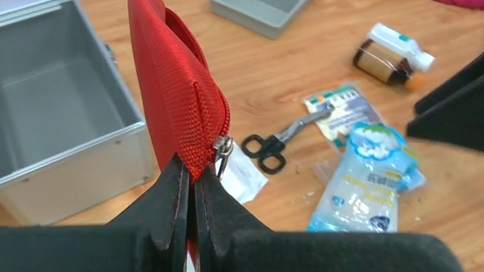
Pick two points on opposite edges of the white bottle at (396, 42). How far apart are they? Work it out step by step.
Actual span ~ 9.9 cm
Edge pixels: (373, 27), (430, 65)
Span in the image = sqrt((430 - 373)**2 + (65 - 27)**2) = 69 px
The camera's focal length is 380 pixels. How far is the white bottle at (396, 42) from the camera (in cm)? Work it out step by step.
Depth = focal length * actual span / span in the image = 380 * 9.9 / 69 = 54.5 cm
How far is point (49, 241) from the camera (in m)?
0.034
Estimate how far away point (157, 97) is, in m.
0.143
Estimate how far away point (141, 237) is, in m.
0.039
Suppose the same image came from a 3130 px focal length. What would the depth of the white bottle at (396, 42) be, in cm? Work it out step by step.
Depth = focal length * actual span / span in the image = 3130 * 9.9 / 69 = 449.1 cm
